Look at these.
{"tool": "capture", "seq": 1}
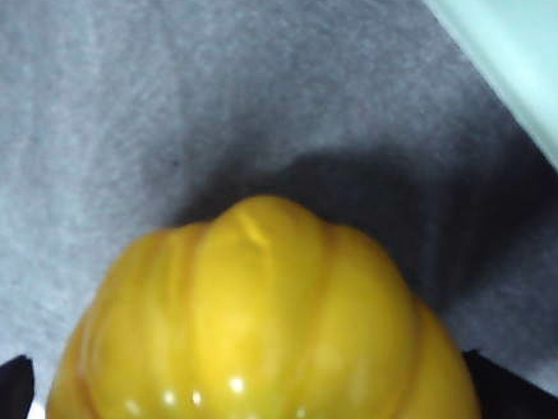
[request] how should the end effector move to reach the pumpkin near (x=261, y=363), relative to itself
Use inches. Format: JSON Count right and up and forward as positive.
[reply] {"right_in": 0.1, "up_in": 0.9, "forward_in": -1.2}
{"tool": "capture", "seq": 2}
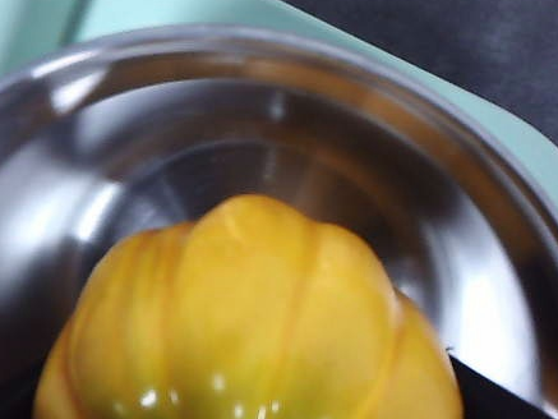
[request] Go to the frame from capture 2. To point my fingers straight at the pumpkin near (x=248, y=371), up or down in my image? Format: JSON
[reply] {"value": "up"}
